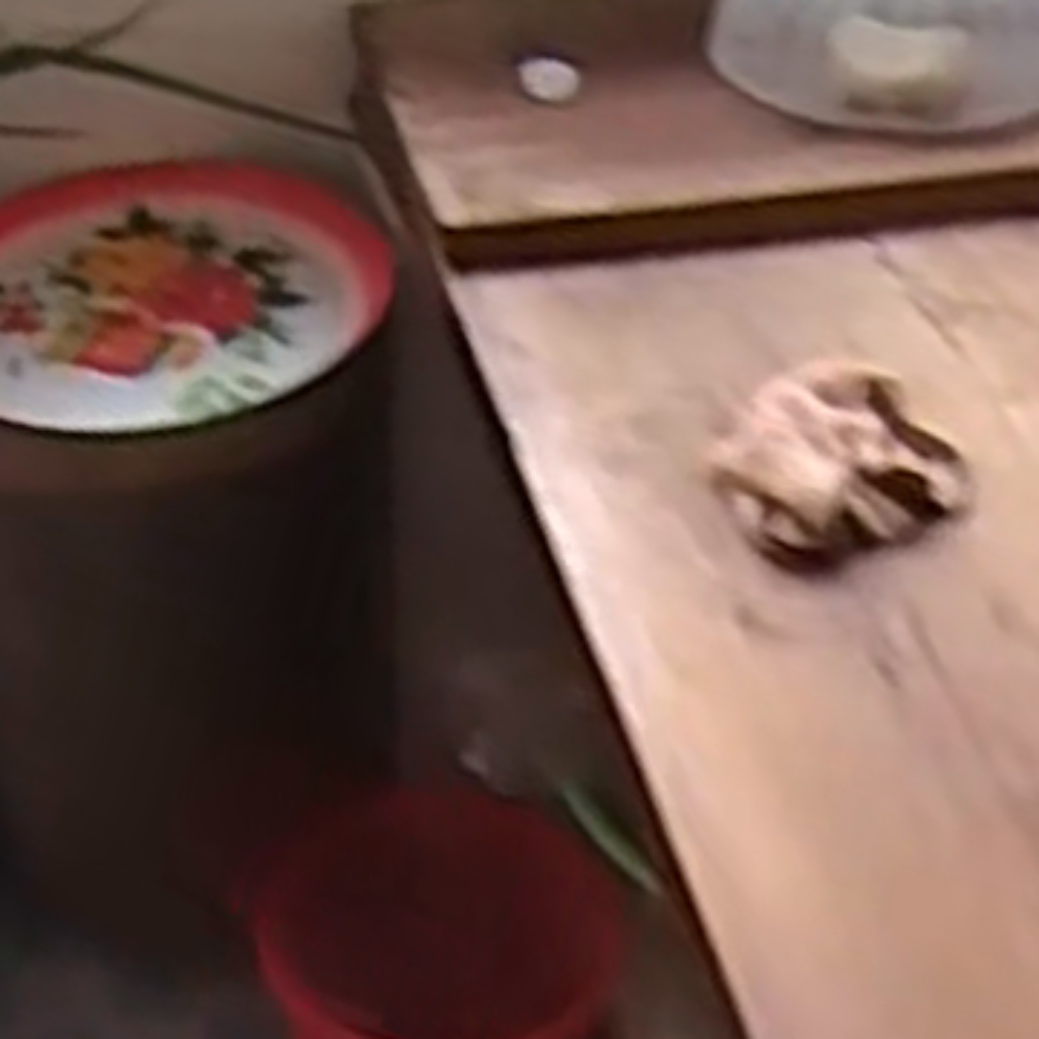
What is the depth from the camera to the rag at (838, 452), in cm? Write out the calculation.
Edges: (760, 553), (939, 434)
True span across the line of sight: about 11.3 cm
Span in pixels = sqrt((939 - 760)^2 + (553 - 434)^2) = 215 px
Focal length: about 2180 px
Depth = focal length * true span / span in pixels = 2180 * 11.3 / 215 = 114.6 cm
